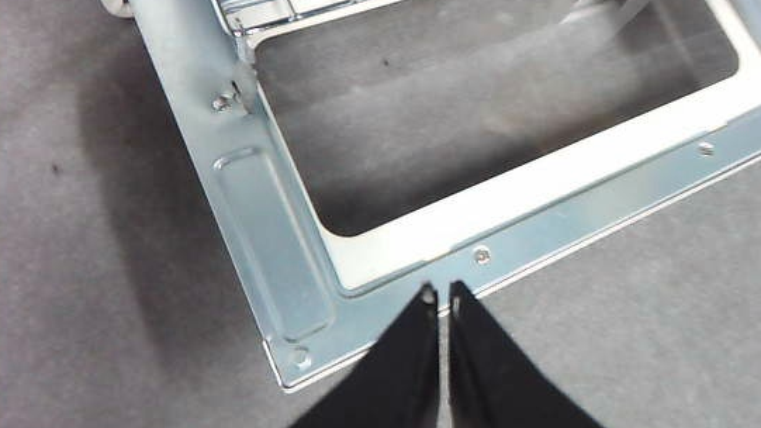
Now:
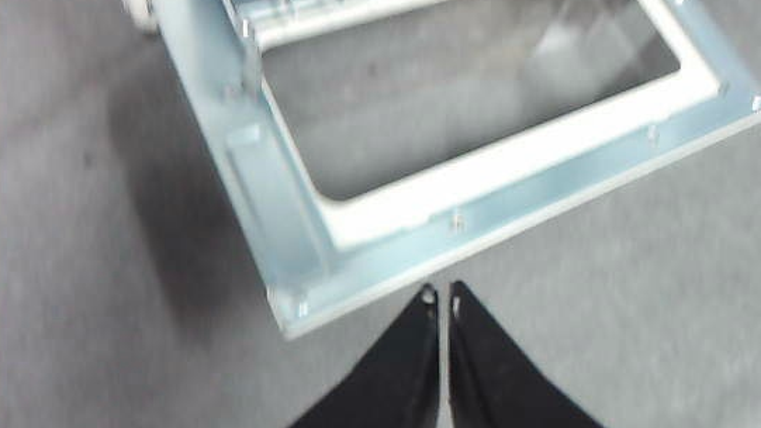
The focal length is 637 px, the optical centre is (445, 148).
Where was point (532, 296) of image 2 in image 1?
[560, 325]
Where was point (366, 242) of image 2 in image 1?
[378, 281]
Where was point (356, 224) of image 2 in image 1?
[367, 260]
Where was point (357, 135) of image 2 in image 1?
[368, 138]
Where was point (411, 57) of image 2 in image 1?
[429, 43]
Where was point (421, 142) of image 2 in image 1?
[439, 146]
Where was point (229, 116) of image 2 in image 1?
[219, 132]
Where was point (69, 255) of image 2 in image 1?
[37, 284]
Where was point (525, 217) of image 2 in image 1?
[560, 248]
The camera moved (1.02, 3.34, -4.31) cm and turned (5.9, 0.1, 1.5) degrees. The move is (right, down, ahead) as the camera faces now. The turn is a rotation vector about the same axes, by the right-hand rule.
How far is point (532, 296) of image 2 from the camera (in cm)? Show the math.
Match in image 1: (560, 325)
Lens distortion: small
Corrected for the turn = (560, 325) rotated by (-5.9, -0.1, -1.5) degrees = (568, 395)
Disparity in y = 395 - 296 = 99 px
Pixels from centre = 395 - 148 = 247 px
Depth = (focal length * move down - pixels from centre * move ahead) / disparity = (637 * 3.34 - 247 * (-4.31)) / 99 = (2127.58 - (-1064.57)) / 99 = 3192.15 / 99 = 32.2 cm
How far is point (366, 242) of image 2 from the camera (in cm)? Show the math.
Match in image 1: (378, 281)
Lens distortion: small
Corrected for the turn = (378, 281) rotated by (-5.9, -0.1, -1.5) degrees = (379, 353)
Disparity in y = 353 - 242 = 111 px
Pixels from centre = 353 - 148 = 205 px
Depth = (focal length * move down - pixels from centre * move ahead) / disparity = (637 * 3.34 - 205 * (-4.31)) / 111 = (2127.58 - (-883.55)) / 111 = 3011.13 / 111 = 27.1 cm
